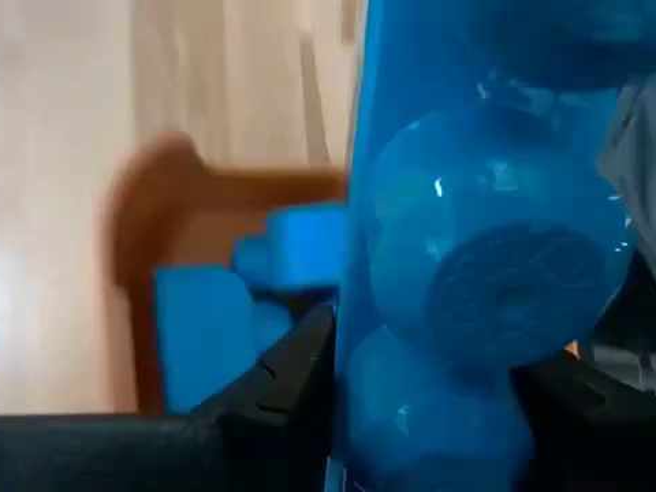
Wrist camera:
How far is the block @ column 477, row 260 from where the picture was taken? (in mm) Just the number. 50
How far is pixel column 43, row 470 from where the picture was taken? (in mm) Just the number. 38
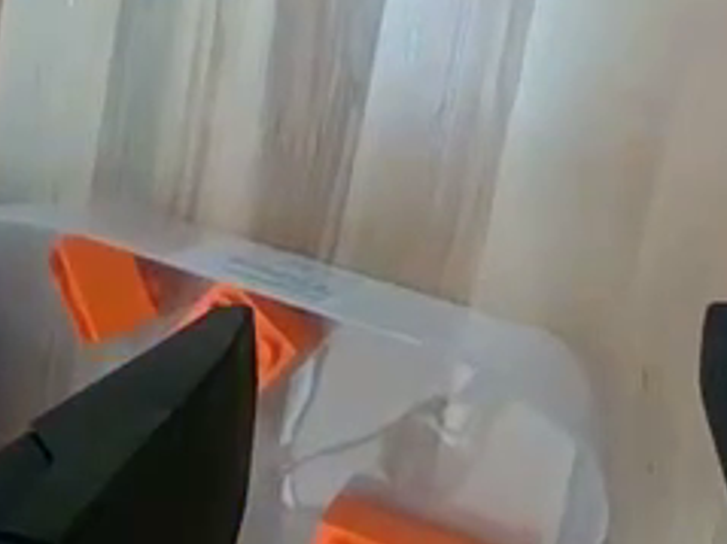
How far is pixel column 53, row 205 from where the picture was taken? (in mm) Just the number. 334
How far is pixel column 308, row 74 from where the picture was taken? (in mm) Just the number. 298
